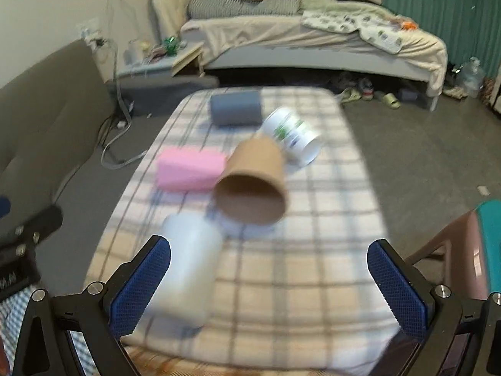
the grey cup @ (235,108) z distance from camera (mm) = 428
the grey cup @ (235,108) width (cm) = 10
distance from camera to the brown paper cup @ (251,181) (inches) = 14
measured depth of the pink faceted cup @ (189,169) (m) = 0.30
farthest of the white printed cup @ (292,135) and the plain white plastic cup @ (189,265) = white printed cup
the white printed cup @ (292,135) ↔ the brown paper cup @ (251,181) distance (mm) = 92
